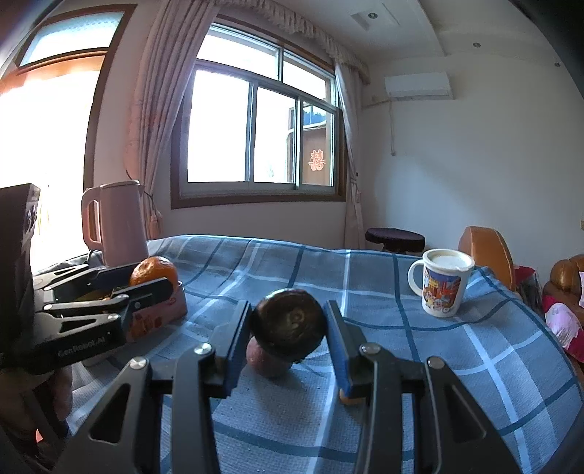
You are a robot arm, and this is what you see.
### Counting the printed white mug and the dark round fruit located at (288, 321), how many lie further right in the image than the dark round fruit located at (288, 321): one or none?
one

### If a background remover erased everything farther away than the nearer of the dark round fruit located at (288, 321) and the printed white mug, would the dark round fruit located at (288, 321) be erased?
no

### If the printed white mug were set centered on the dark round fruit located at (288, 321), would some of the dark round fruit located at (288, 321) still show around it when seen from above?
no

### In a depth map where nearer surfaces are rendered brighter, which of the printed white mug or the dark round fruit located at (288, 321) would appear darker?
the printed white mug

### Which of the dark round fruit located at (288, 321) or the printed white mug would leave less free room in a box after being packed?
the printed white mug

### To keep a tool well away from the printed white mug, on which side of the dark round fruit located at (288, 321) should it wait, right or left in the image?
left

